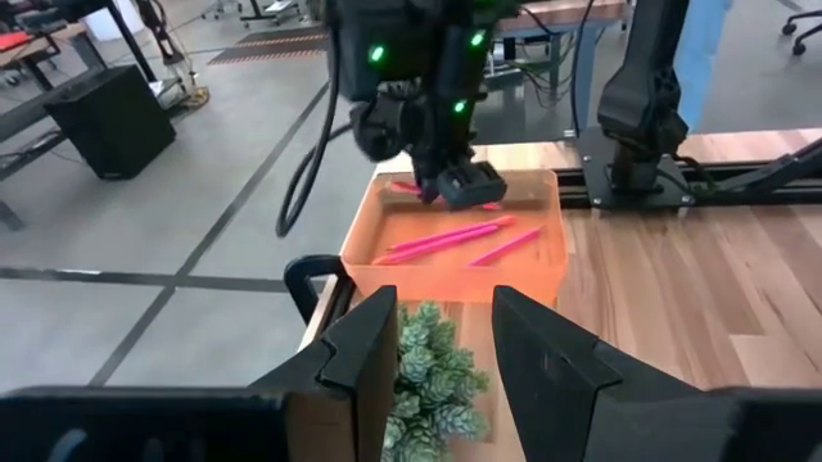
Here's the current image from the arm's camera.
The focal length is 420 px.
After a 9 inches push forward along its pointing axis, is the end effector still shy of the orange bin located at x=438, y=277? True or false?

true

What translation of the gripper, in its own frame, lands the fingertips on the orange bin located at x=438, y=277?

right: 0.7 inches, down: 5.9 inches, forward: 13.0 inches

